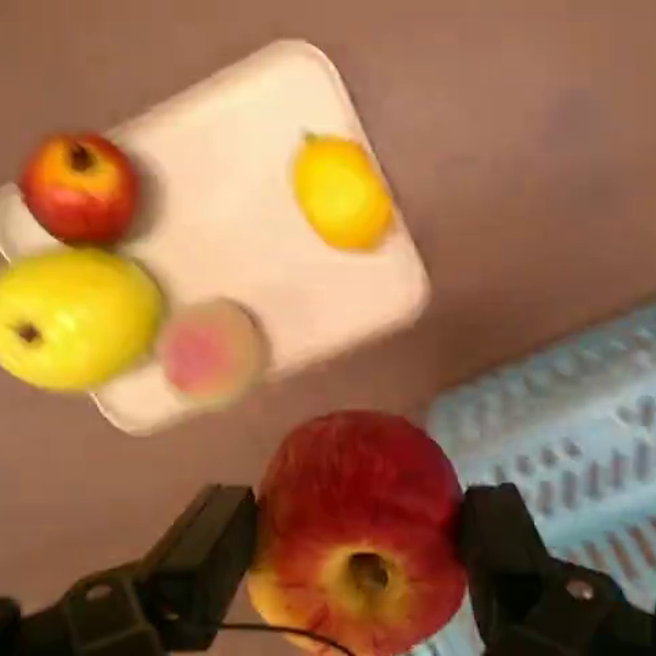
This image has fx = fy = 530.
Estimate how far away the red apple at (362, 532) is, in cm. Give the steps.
Real size ≈ 5.0 cm
Edges: (259, 520), (455, 544)
Apparent size = √((455 − 259)² + (544 − 520)²) = 197 px
Distance from the camera = focal length × real size ÷ apparent size = 530 × 5.0 ÷ 197 = 13.5 cm
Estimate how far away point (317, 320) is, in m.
0.432
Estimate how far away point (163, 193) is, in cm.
41.1
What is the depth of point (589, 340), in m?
0.399
